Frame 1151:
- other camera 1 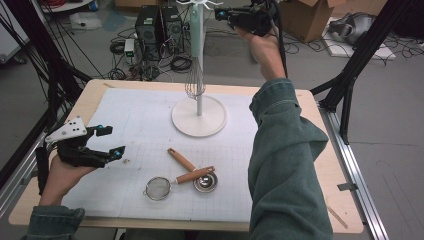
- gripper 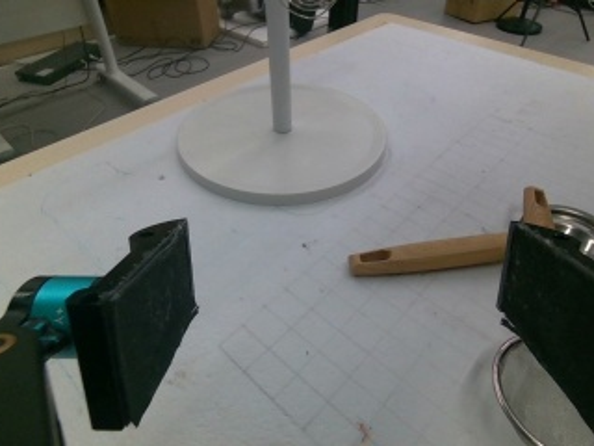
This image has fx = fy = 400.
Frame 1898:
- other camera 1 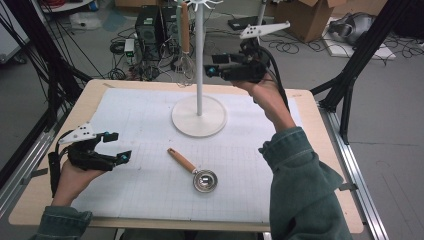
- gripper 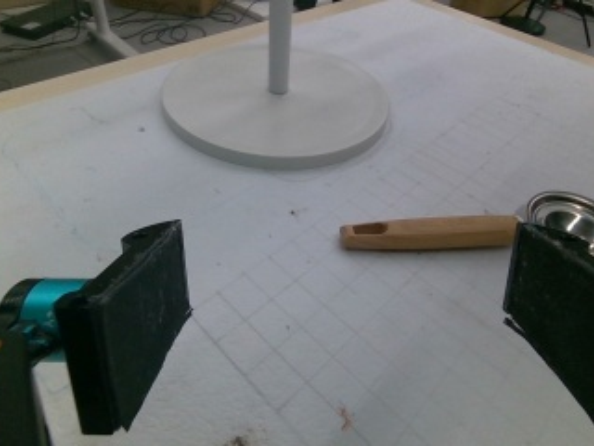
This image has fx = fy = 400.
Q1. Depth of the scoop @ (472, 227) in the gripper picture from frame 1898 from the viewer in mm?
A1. Roughly 258 millimetres

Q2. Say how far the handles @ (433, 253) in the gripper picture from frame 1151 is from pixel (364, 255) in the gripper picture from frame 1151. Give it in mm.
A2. Roughly 48 millimetres

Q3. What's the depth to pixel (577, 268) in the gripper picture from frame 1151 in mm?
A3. Roughly 72 millimetres

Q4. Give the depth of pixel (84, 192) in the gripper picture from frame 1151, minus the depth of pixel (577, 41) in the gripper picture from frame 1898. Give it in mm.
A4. -2003 millimetres

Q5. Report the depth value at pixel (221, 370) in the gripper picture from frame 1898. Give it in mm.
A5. Roughly 199 millimetres

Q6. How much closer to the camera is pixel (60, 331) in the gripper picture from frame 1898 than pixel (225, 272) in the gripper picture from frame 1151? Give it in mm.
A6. 225 millimetres

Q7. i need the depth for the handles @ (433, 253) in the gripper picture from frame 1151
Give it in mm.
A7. Roughly 280 millimetres

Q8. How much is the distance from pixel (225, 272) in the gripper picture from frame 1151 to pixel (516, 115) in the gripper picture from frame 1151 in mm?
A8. Roughly 377 millimetres

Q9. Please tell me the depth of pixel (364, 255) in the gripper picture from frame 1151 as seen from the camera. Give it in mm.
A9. Roughly 284 millimetres

